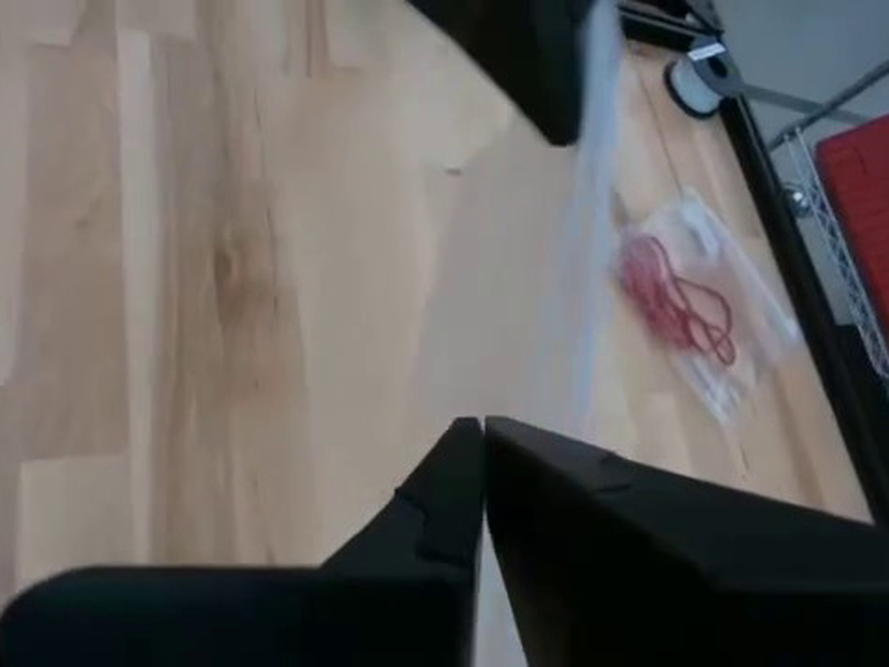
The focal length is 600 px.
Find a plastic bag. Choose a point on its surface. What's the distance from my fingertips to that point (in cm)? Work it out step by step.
Where the fingertips would meet: at (480, 440), depth ≈ 10.9 cm
Plastic bag: at (717, 317), depth ≈ 48.1 cm
Forward = object depth − fingertip depth = 48.1 − 10.9 = 37.2 cm
Right of the fingertips ≈ 22.7 cm
Down from the fingertips ≈ -3.5 cm
Straight-line distance = √(forward² + right² + down²) = √(37.2² + 22.7² + (-3.5)²) = 43.7 cm
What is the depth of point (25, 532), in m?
0.248
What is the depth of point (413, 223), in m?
0.389
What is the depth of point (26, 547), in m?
0.247
